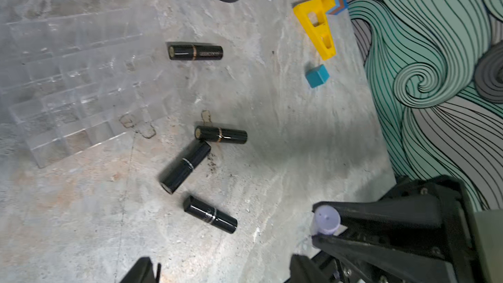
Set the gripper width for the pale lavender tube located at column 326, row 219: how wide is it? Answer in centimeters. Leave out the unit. 2.1
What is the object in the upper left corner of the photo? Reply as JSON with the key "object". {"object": "clear plastic tray with compartments"}
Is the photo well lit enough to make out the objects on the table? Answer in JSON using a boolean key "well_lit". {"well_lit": true}
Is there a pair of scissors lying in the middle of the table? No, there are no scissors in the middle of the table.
